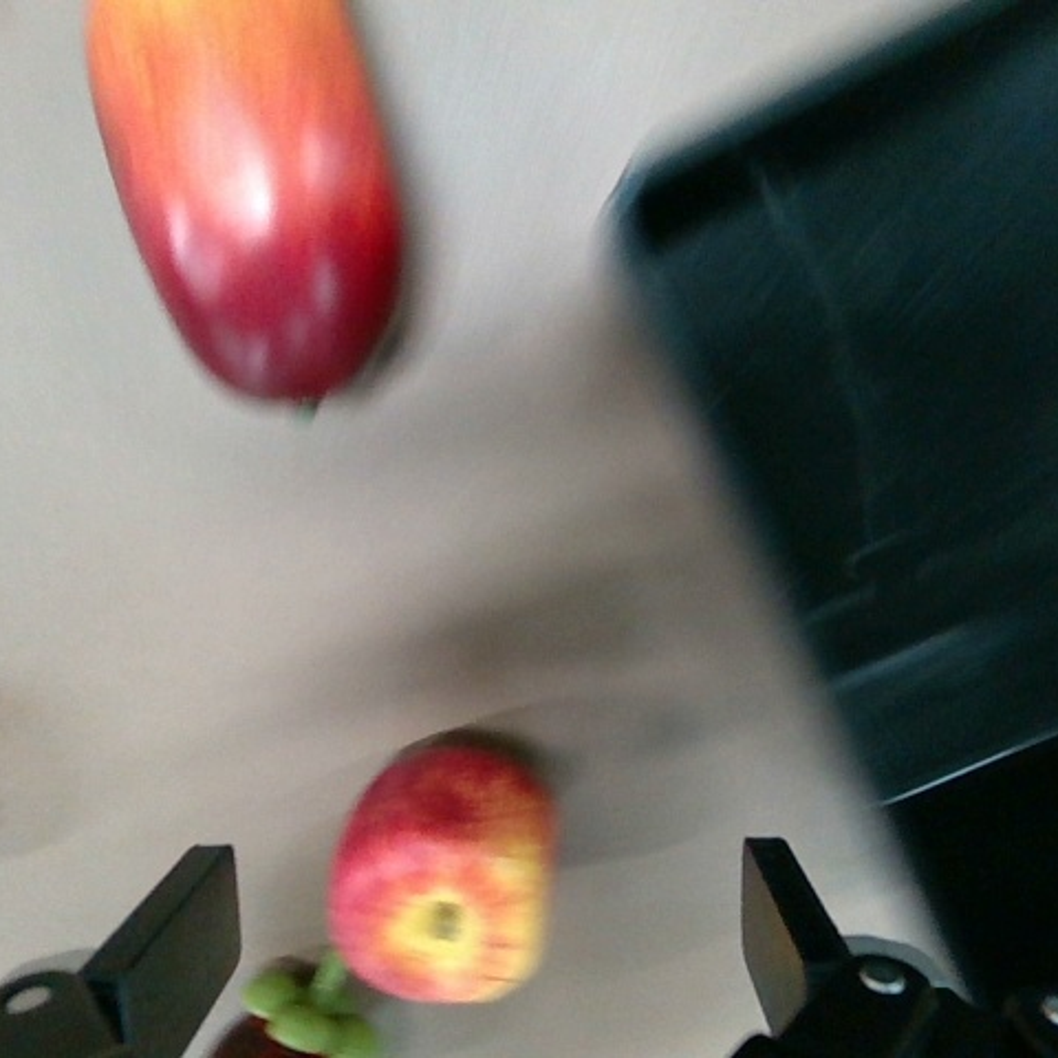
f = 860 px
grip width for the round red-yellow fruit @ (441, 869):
6.5 cm
